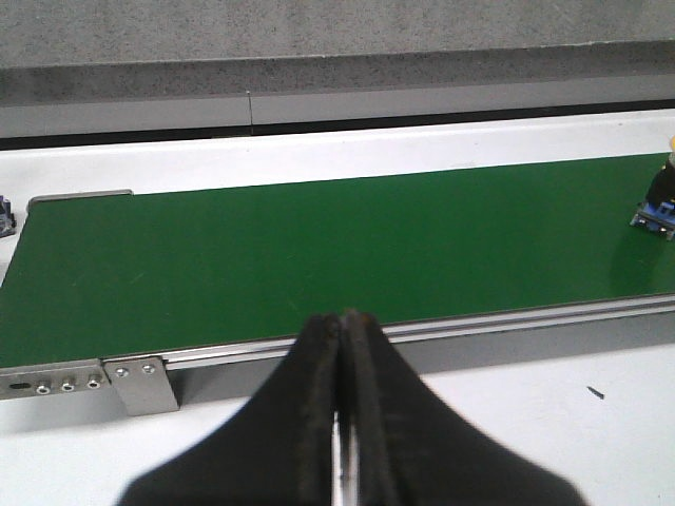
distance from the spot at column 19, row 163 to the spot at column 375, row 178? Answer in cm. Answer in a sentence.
The estimated distance from the spot at column 375, row 178 to the spot at column 19, row 163 is 38 cm.
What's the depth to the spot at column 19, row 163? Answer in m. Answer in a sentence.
From the viewpoint of this photo, the spot at column 19, row 163 is 0.54 m away.
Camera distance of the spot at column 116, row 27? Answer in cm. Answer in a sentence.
The z-distance from the camera to the spot at column 116, row 27 is 55 cm.
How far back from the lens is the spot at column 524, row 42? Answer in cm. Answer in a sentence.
In camera coordinates, the spot at column 524, row 42 has a depth of 56 cm.
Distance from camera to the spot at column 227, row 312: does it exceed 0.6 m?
No.
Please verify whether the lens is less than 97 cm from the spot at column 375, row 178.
Yes.
